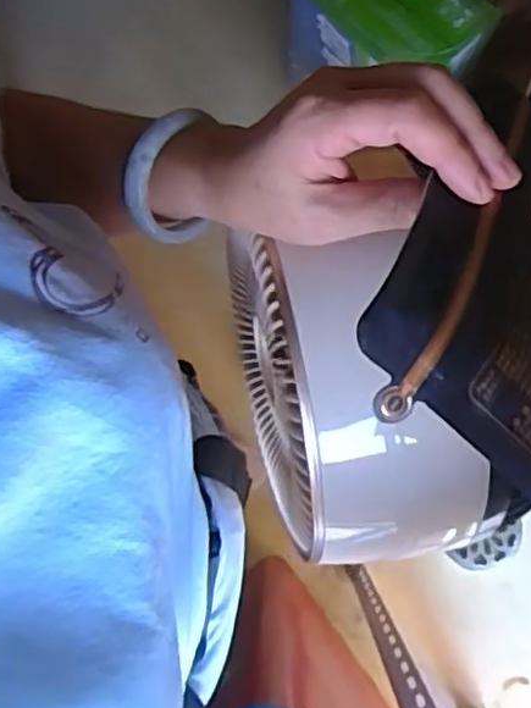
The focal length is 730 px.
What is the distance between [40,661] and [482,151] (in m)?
0.22

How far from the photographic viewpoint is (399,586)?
4.551 ft

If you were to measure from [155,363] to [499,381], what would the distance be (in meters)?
0.13

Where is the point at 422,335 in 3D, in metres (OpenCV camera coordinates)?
(0.054, -0.008, 0.247)

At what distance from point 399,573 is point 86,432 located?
1.23 m

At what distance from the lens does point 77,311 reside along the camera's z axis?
263mm

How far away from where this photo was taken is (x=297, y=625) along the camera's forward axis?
3.771 feet

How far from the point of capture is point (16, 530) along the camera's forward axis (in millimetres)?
236

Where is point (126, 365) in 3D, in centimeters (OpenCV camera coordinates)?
(-4.9, 0.2, 26.8)

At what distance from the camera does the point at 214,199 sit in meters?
0.34

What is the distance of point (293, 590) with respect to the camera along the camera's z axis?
1203mm

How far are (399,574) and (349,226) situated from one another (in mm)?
1193

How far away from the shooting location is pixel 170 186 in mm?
351

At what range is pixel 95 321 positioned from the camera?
0.874 ft

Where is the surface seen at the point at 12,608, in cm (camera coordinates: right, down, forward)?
(-7.3, 7.0, 23.3)

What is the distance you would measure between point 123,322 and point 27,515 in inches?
2.89

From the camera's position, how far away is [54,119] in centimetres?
40.4

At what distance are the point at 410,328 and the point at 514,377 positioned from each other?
4.6cm

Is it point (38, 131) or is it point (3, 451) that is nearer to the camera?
point (3, 451)
